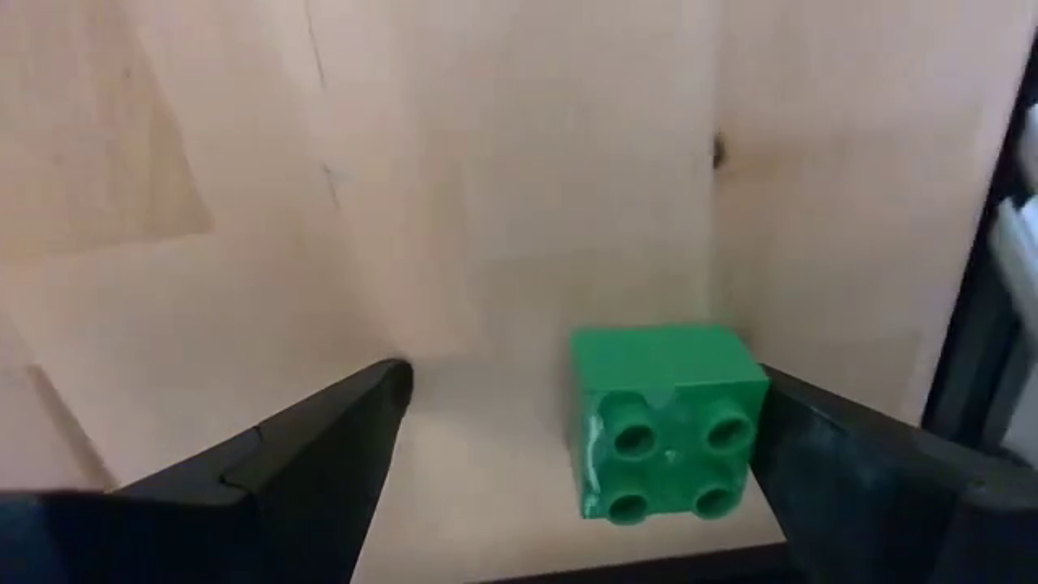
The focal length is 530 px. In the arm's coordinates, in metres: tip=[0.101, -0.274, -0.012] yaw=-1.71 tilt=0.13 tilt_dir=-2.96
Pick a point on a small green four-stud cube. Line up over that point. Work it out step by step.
Small green four-stud cube: at (665, 424)
Spot straight below the gripper: (571, 388)
Gap right in the picture ≈ 0.013 m
Gap up in the picture ≈ 0.006 m, after correcting for the viewing angle (in raw pixels, the point is below the landing spot)
Picture right, in the arm's axes = (cos(yaw), sin(yaw)) = (cos(-1.71), sin(-1.71)) = (-0.139, -0.990)
Picture up, in the arm's axes = (-sin(yaw), cos(yaw)) = (0.990, -0.139)
Move = gap right * picture right + gap up * picture up = 0.013 * (-0.139, -0.990) + 0.006 * (0.990, -0.139) = (0.004, -0.014) m
Target = tip + move = (0.101, -0.274) + (0.004, -0.014) = (0.105, -0.288) m
Length of the move = sqrt(0.004^2 + (-0.014)^2) = 0.015 m
Already lined up (within 0.02 m)? 0.015 < 0.02, so yes
